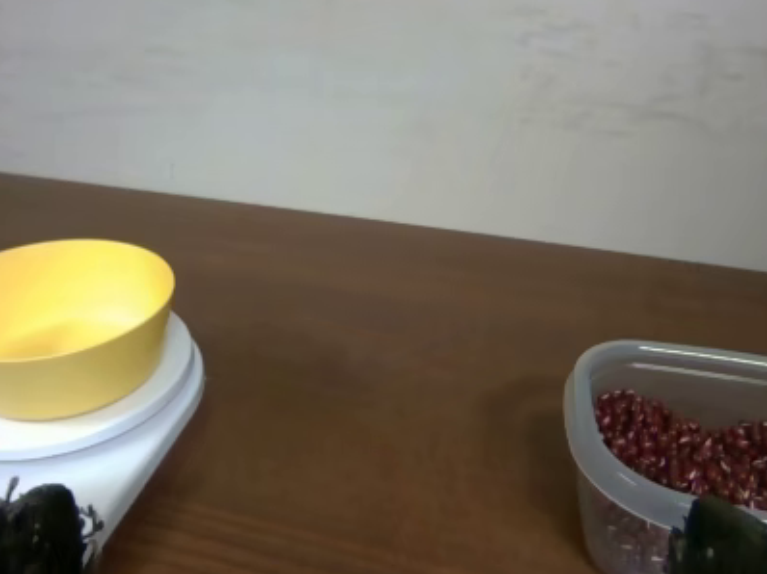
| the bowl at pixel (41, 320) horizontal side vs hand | left |
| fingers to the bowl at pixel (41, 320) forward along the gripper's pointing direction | 0.25 metres |
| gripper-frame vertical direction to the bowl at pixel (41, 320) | down |
